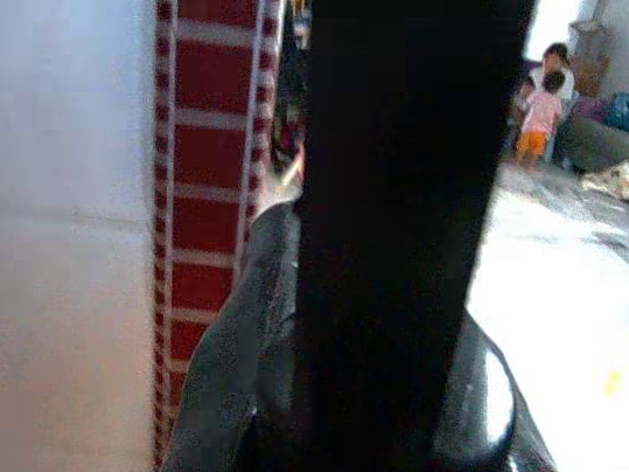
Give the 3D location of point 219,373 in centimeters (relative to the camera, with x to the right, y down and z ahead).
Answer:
(-1.3, 1.8, 6.3)

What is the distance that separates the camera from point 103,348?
15.27 inches

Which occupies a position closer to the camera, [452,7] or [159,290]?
[452,7]

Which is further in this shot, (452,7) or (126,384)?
(126,384)

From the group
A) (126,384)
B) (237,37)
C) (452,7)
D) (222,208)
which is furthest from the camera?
(126,384)

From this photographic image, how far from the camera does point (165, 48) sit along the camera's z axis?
277mm

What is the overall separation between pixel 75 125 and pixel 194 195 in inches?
3.45

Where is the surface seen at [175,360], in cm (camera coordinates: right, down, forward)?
(-11.5, 10.2, 39.3)

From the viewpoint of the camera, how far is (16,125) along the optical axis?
0.982 ft

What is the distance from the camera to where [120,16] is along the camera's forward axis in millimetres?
269

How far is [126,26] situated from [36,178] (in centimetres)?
12.4

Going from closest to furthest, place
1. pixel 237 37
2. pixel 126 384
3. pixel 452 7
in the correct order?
pixel 452 7 → pixel 237 37 → pixel 126 384

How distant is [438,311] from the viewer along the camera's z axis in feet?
0.187

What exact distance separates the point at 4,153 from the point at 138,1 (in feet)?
0.457

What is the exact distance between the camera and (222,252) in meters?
0.348

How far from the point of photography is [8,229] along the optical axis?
1.101 feet

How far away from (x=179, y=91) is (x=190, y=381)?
0.259 m

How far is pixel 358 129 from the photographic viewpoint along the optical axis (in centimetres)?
5.2

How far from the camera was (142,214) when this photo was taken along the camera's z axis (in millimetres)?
331

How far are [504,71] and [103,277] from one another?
357 mm

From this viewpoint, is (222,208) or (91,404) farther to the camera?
(91,404)

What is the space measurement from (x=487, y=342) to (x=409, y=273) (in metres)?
0.020

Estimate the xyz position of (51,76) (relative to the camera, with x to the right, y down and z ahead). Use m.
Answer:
(-0.162, -0.098, 0.285)
